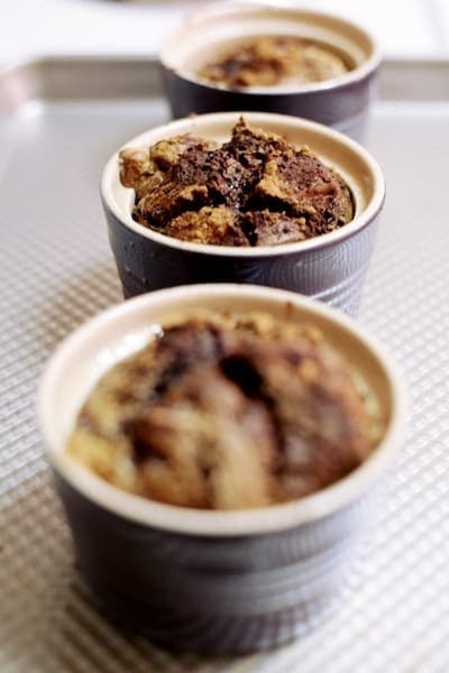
The width across the ramekin @ <213, 546> works out to 9 cm.
From the viewpoint of this photo, the ramekin @ <213, 546> is 32 cm away.
The object referred to as the ceramic ramekin rim @ <195, 516> is roughly 9 cm long.
